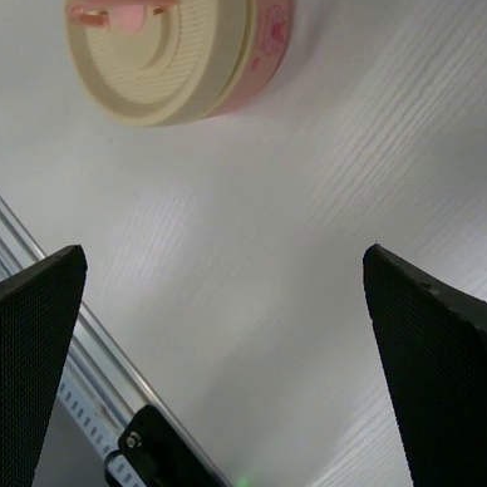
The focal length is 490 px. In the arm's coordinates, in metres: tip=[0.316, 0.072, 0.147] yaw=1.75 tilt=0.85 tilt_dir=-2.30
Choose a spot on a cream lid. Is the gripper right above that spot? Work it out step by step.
Cream lid: pixel (160, 73)
Spot straight below the gripper: (373, 178)
Offset right in the picture: about -0.090 m
Offset up in the picture: about 0.053 m
Picture right, in the arm's axes = (cos(yaw), sin(yaw)) = (cos(1.75), sin(1.75)) = (-0.178, 0.984)
Picture up, in the arm's axes = (-sin(yaw), cos(yaw)) = (-0.984, -0.178)
Move = offset right * picture right + offset up * picture up = -0.090 * (-0.178, 0.984) + 0.053 * (-0.984, -0.178) = (-0.036, -0.098) m
Target = tip + move = (0.316, 0.072) + (-0.036, -0.098) = (0.280, -0.026) m
Length of the move = sqrt((-0.036)^2 + (-0.098)^2) = 0.104 m
Lined up (within 0.02 m)? 0.104 >= 0.02, so no
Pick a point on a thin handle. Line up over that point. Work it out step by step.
Thin handle: pixel (87, 10)
Spot straight below the gripper: (373, 178)
Offset right in the picture: about -0.129 m
Offset up in the picture: about 0.083 m
Picture right, in the arm's axes = (cos(yaw), sin(yaw)) = (cos(1.75), sin(1.75)) = (-0.178, 0.984)
Picture up, in the arm's axes = (-sin(yaw), cos(yaw)) = (-0.984, -0.178)
Move = offset right * picture right + offset up * picture up = -0.129 * (-0.178, 0.984) + 0.083 * (-0.984, -0.178) = (-0.059, -0.142) m
Target = tip + move = (0.316, 0.072) + (-0.059, -0.142) = (0.257, -0.070) m
Length of the move = sqrt((-0.059)^2 + (-0.142)^2) = 0.154 m
Lined up already (within 0.02 m)? 0.154 >= 0.02, so no
